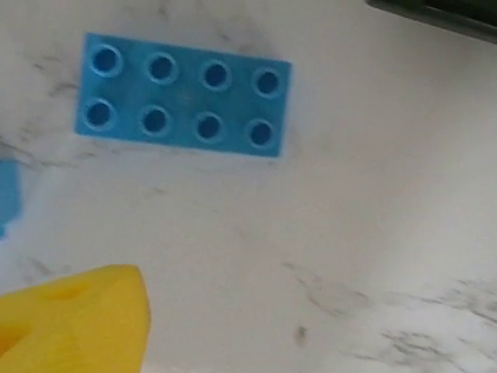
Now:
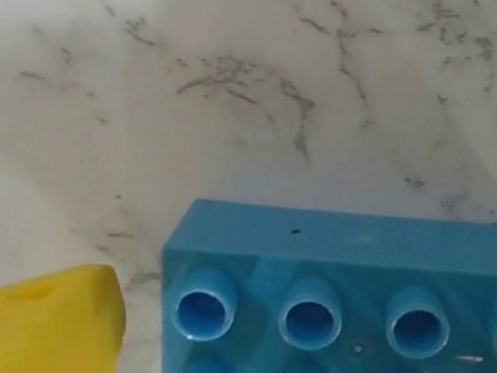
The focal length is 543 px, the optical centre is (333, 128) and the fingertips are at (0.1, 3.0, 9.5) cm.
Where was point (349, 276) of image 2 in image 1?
[182, 54]
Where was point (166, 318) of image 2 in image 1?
[84, 71]
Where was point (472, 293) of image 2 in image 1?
[244, 64]
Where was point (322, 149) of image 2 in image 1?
[174, 14]
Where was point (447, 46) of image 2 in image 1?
out of view
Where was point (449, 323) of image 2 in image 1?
[232, 78]
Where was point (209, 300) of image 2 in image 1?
[110, 54]
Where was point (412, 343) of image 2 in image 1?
[213, 84]
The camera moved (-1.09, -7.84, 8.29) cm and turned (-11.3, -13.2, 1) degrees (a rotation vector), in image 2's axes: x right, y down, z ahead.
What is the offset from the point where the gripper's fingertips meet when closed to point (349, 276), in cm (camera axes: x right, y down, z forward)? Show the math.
In image 1: (182, 54)
Lens distortion: small
Corrected for the turn = (182, 54) rotated by (11.3, 13.2, -1) degrees = (305, -53)
Disparity in y = -53 - 276 = -329 px
Pixels from centre = -53 - 128 = -181 px
Depth = (focal length × move down - pixels from centre × move ahead) / disparity = (543 × (-7.84) - (-181) × 8.29) / (-329) = (-4257.12 - (-1500.49)) / (-329) = -2756.63 / (-329) = 8.4 cm
Right of the camera = (x - centre x) × depth / focal length = (349 - 333) × 8.4 / 543 = 0.2 cm
Down from the camera = (y - centre y) × depth / focal length = (276 - 128) × 8.4 / 543 = 2.3 cm
Offset = (right, down, depth) - fingertips = (0.2, 2.3, 8.4) - (0.1, 3.0, 9.5) = (0.1, -0.7, -1.1) cm
Would closing now pinch that exact spot? maybe
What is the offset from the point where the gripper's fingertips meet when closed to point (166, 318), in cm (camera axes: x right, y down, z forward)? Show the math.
In image 1: (84, 71)
Lens distortion: small
Corrected for the turn = (84, 71) rotated by (11.3, 13.2, -1) degrees = (215, -30)
Disparity in y = -30 - 318 = -348 px
Pixels from centre = -30 - 128 = -158 px
Depth = (focal length × move down - pixels from centre × move ahead) / disparity = (543 × (-7.84) - (-158) × 8.29) / (-348) = (-4257.12 - (-1309.82)) / (-348) = -2947.3 / (-348) = 8.5 cm
Right of the camera = (x - centre x) × depth / focal length = (166 - 333) × 8.5 / 543 = -2.6 cm
Down from the camera = (y - centre y) × depth / focal length = (318 - 128) × 8.5 / 543 = 3.0 cm
Offset = (right, down, depth) - fingertips = (-2.6, 3.0, 8.5) - (0.1, 3.0, 9.5) = (-2.7, 0.0, -1.0) cm
Would closing now pinch that exact spot? maybe
